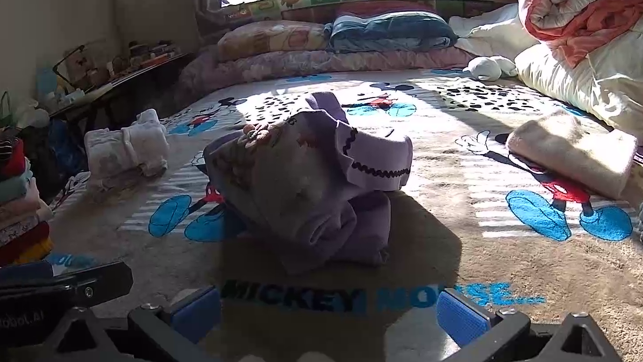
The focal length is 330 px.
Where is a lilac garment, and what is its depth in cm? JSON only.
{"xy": [307, 188], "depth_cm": 35.9}
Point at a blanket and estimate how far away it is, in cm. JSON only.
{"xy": [477, 224], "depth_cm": 40.9}
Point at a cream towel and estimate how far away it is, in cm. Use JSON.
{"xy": [598, 160], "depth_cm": 43.1}
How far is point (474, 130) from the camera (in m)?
0.658
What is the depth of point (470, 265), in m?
0.353
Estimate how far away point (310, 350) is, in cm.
29.8
